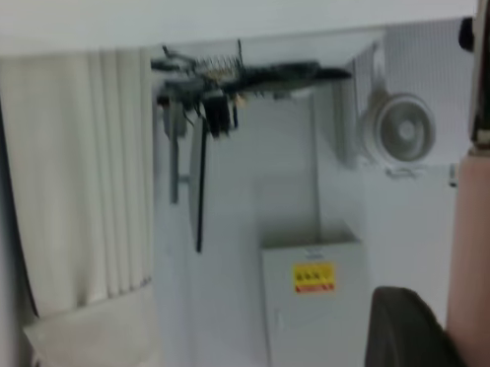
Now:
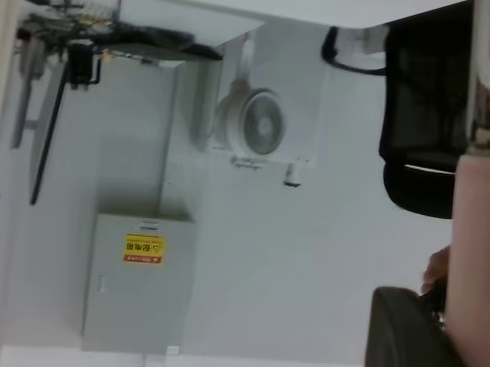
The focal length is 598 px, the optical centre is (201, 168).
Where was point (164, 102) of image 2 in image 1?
[304, 129]
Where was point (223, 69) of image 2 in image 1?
[357, 84]
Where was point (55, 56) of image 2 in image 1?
[193, 113]
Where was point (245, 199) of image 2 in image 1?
[409, 211]
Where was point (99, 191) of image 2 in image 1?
[258, 229]
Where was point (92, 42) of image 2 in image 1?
[223, 93]
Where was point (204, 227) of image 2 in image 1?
[372, 247]
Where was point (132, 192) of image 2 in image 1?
[291, 224]
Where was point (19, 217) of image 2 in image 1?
[190, 267]
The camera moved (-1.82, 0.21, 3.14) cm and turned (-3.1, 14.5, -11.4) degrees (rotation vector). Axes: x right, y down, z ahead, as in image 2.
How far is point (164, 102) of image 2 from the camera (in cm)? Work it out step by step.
Match in image 1: (304, 129)
Lens distortion: small
Without the rotation = (304, 129) rotated by (3.1, -14.5, 11.4) degrees = (161, 103)
Parallax in x = 161 - 164 = -3 px, too small to triangulate
Depth by eye ≈ 277.2 cm
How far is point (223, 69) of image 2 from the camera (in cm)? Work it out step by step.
Match in image 1: (357, 84)
Lens distortion: small
Without the rotation = (357, 84) rotated by (3.1, -14.5, 11.4) degrees = (220, 71)
Parallax in x = 220 - 223 = -3 px, too small to triangulate
Depth by eye ≈ 242.8 cm
